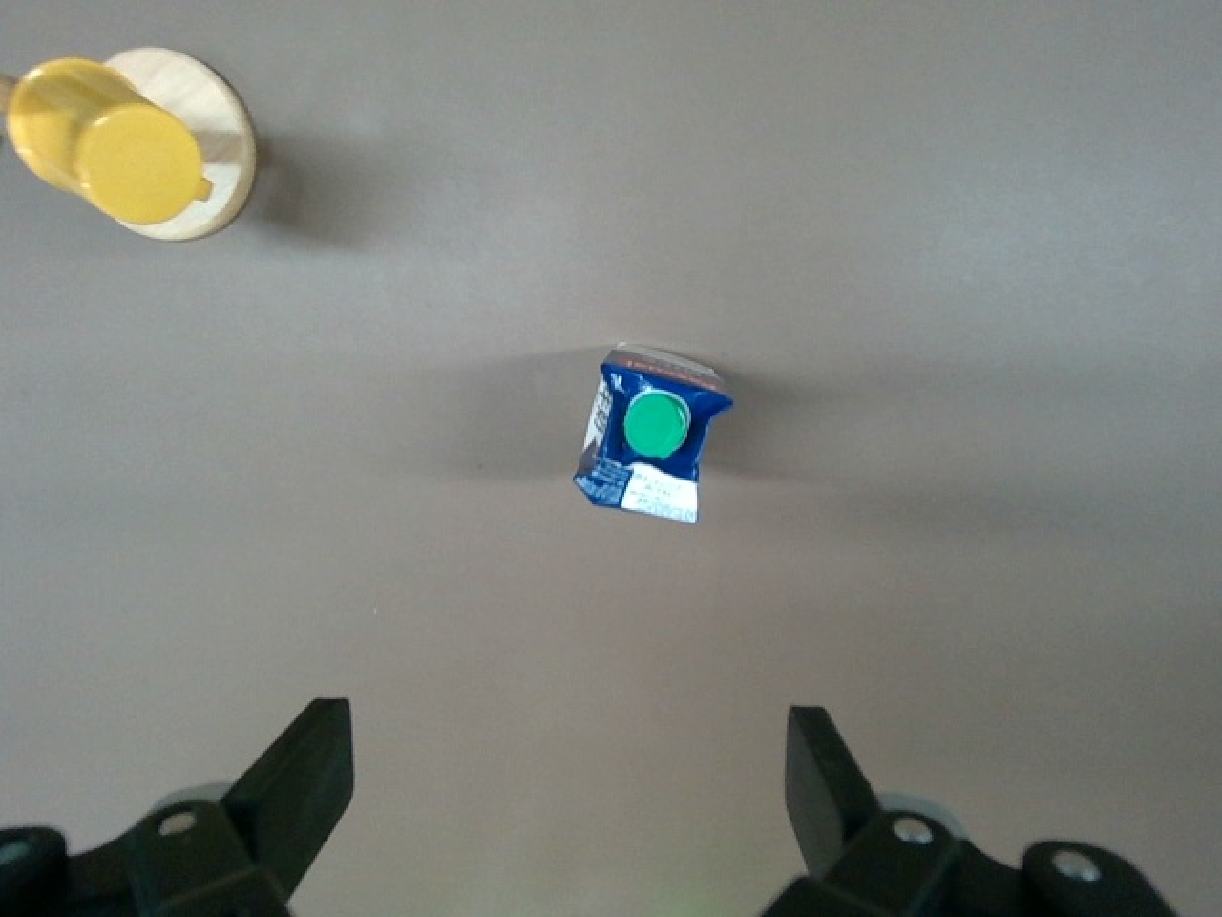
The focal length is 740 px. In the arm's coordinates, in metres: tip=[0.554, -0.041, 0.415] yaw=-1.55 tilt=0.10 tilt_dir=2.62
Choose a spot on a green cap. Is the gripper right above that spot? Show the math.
Green cap: at (659, 415)
Going straight down, the gripper lands at: (631, 452)
Error right in the picture ≈ 0.021 m
Error up in the picture ≈ 0.051 m
Picture right, in the arm's axes = (cos(yaw), sin(yaw)) = (cos(-1.55), sin(-1.55)) = (0.021, -1.000)
Picture up, in the arm's axes = (-sin(yaw), cos(yaw)) = (1.000, 0.021)
Move = error right × picture right + error up × picture up = 0.021 × (0.021, -1.000) + 0.051 × (1.000, 0.021) = (0.051, -0.020) m
Target = tip + move = (0.554, -0.041) + (0.051, -0.020) = (0.605, -0.061) m
Distance to move = √(0.051² + (-0.020)²) = 0.055 m
Lined up (within 0.02 m)? 0.055 ≥ 0.02, so no
